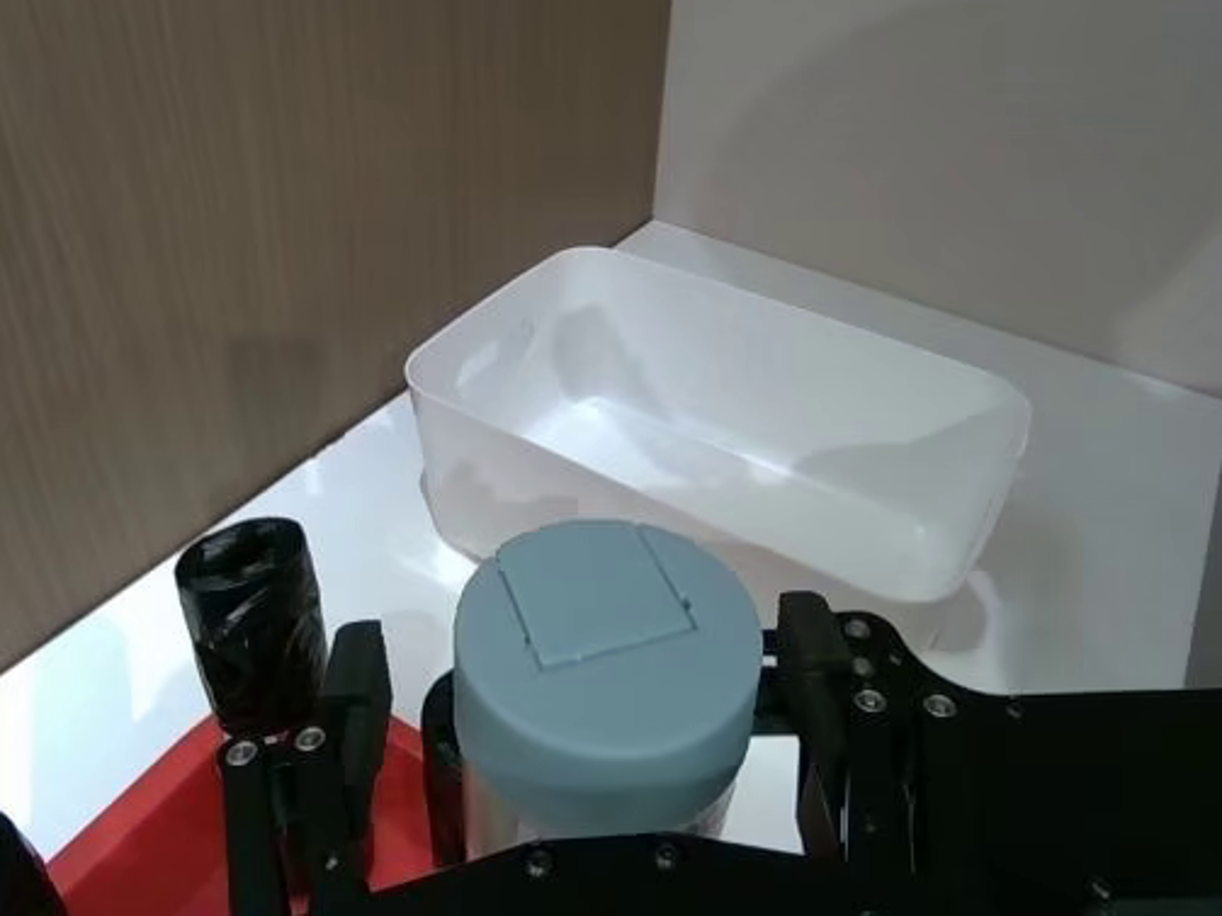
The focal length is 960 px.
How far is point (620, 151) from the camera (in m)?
0.841
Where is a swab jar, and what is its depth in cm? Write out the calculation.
Pixel: (606, 666)
Opposite edges: (454, 695), (759, 668)
Apparent size = √((759 − 454)² + (695 − 668)²) = 306 px
True size ≈ 5.1 cm
Depth = focal length × true size ÷ apparent size = 960 × 5.1 ÷ 306 = 16.0 cm
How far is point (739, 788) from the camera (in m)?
0.443
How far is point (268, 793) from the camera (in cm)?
15.1
